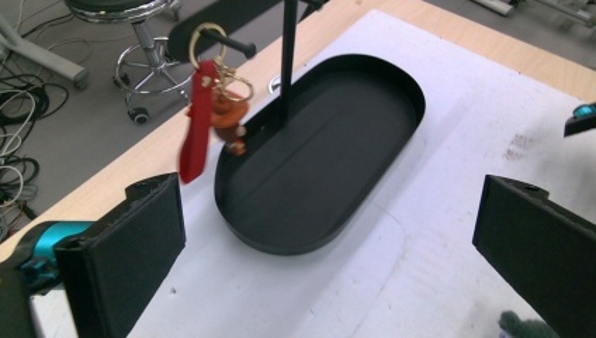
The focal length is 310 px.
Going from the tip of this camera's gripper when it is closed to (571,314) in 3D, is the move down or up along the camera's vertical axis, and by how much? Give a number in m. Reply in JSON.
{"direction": "down", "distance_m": 0.023}

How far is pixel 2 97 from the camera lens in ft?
3.906

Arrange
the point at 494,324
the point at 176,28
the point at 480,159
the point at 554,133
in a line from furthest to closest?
the point at 554,133 → the point at 480,159 → the point at 494,324 → the point at 176,28

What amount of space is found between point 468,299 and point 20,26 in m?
2.066

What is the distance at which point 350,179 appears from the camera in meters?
0.345

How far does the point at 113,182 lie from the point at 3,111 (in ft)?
4.113

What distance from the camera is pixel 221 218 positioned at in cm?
31.6

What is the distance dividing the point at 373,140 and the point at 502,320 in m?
0.218

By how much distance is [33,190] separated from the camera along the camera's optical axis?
3.310 feet

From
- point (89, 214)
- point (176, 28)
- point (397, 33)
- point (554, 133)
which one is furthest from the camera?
point (397, 33)

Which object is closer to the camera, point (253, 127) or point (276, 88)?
point (253, 127)

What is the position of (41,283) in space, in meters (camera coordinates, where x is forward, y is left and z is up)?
(0.065, 0.055, -0.024)

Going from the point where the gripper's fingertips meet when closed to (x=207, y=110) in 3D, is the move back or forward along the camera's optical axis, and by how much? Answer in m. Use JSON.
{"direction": "forward", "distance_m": 0.098}

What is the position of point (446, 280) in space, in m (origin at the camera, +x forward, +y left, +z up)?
(0.291, -0.142, -0.107)

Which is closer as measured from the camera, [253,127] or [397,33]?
[253,127]

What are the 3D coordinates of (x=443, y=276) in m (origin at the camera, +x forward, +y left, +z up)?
(0.293, -0.140, -0.104)

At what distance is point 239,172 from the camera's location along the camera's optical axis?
343 millimetres

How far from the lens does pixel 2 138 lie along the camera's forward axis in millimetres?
1118

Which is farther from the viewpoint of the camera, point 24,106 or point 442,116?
point 24,106

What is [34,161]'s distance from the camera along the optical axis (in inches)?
42.17

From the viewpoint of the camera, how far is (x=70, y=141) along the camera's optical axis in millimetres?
1124

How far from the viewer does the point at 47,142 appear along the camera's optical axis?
1116mm

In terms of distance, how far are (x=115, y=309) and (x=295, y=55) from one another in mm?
473

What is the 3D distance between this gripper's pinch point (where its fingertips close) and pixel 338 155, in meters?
0.251

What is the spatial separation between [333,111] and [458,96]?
18.2 centimetres

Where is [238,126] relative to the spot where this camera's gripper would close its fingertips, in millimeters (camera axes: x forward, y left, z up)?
(139, 59, 43)

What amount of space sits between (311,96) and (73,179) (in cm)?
102.4
